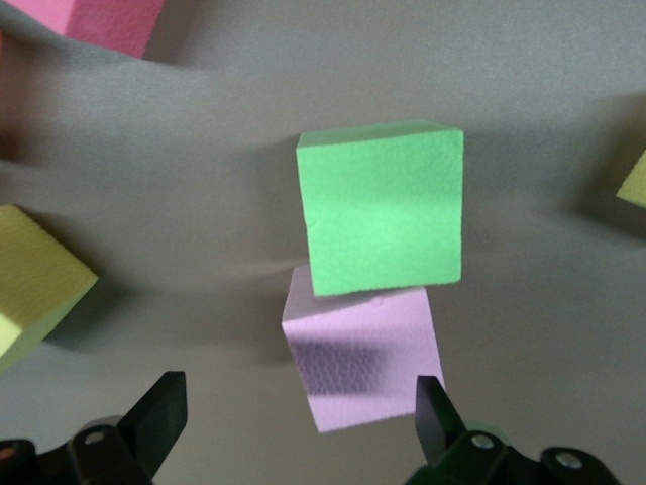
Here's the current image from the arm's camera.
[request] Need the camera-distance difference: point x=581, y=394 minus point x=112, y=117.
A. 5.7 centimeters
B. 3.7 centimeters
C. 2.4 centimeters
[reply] A
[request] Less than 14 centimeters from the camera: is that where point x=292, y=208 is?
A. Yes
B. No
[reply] B
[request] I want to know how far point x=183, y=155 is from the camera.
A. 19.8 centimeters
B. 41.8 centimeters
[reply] A
